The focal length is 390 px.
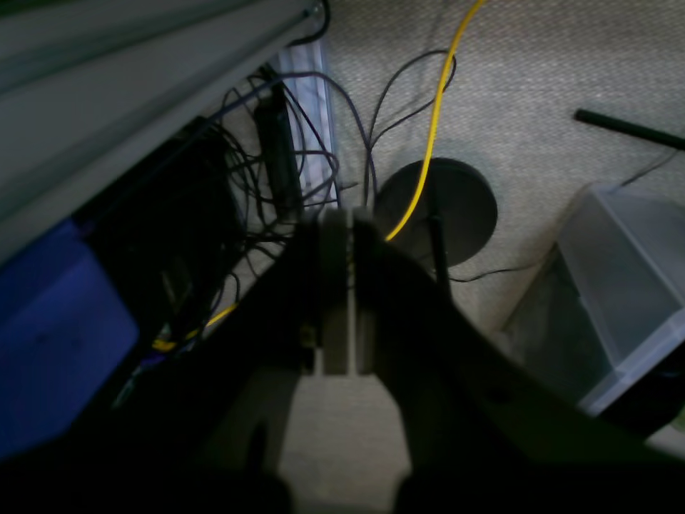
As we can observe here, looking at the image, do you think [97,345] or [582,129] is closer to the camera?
[97,345]

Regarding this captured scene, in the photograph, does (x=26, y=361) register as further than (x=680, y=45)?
No

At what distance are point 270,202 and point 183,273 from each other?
0.198 m

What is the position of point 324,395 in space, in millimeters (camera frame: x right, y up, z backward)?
(-56, -428, -1204)

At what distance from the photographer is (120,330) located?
0.143 meters

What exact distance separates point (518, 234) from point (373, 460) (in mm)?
1065

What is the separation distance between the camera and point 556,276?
72.8cm

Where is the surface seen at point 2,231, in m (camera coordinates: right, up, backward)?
(-0.103, 0.008, -0.119)

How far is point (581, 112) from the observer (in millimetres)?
597

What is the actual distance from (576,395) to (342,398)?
2.433 feet

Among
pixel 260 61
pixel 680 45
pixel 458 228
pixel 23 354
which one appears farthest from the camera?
pixel 458 228

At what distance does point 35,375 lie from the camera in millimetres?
113

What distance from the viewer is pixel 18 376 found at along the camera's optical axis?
4.30 inches

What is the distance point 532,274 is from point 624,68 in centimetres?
39.9

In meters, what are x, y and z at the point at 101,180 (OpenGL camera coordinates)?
(-0.096, 0.031, -0.156)

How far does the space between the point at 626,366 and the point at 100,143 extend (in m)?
0.601

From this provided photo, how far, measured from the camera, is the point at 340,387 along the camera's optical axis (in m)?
1.174

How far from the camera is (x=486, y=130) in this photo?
637mm

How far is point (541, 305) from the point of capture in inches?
30.04

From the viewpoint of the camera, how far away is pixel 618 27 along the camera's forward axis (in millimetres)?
527

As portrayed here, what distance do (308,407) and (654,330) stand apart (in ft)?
3.319

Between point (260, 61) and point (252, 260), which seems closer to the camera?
point (260, 61)

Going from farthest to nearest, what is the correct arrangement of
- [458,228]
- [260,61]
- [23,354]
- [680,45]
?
[458,228] > [680,45] > [260,61] > [23,354]
